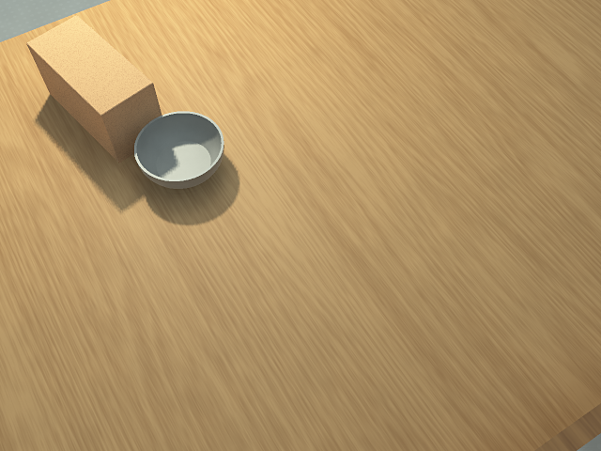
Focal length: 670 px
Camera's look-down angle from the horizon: 58°
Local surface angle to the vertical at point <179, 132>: 40°
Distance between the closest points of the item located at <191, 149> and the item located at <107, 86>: 0.5 centimeters
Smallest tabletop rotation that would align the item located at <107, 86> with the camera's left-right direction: 47°
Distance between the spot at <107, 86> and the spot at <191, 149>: 13.5 centimeters
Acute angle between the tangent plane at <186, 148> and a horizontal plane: 0°
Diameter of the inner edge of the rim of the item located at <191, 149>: 10.9 centimeters
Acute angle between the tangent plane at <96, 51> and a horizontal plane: 0°
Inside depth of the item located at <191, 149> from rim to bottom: 3.7 centimeters
